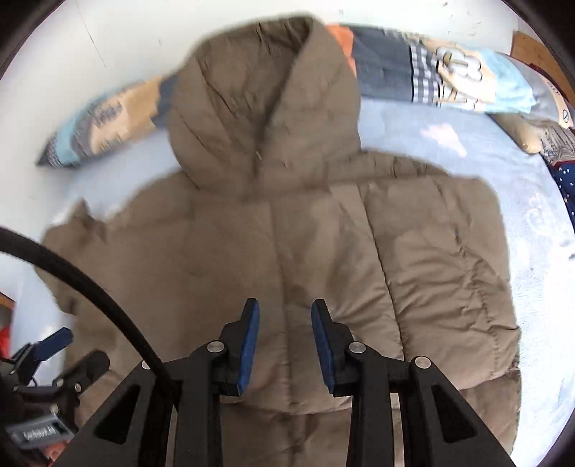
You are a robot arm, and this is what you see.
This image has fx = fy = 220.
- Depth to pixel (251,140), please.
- About 25.9 centimetres from the camera.
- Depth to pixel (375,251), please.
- About 14.0 centimetres from the camera.
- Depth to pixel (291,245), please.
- About 15.5 centimetres from the camera.
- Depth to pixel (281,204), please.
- About 17.5 centimetres from the camera.
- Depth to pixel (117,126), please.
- About 40.3 centimetres from the camera.
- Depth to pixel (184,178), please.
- About 23.7 centimetres from the camera.
